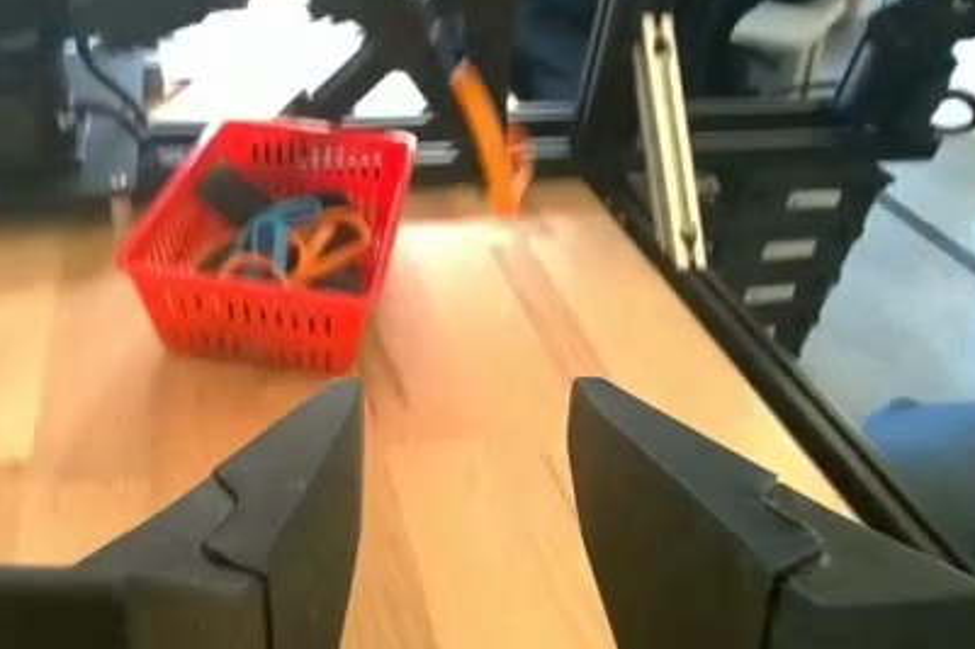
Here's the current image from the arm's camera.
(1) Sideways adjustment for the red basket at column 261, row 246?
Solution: Close to 76 millimeters left.
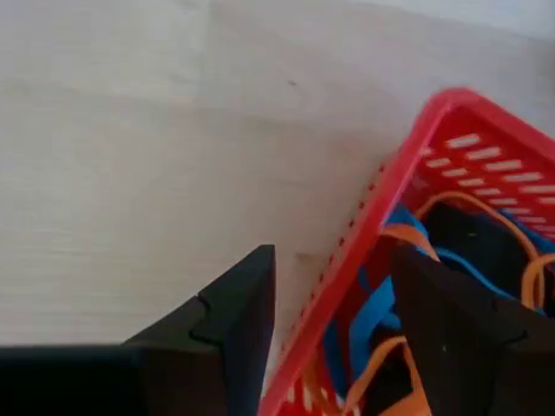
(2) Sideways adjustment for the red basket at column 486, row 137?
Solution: Close to 36 millimeters right.
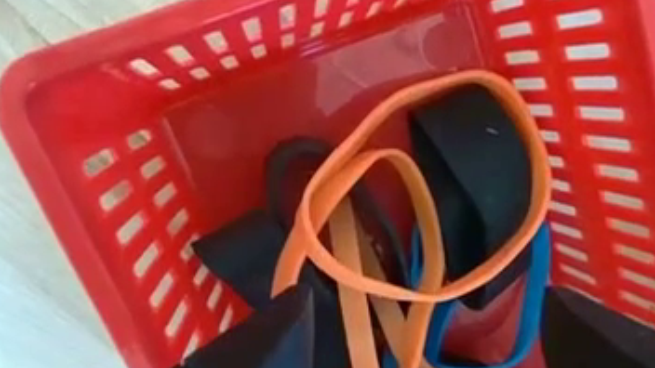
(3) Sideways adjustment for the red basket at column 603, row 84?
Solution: Close to 37 millimeters right.
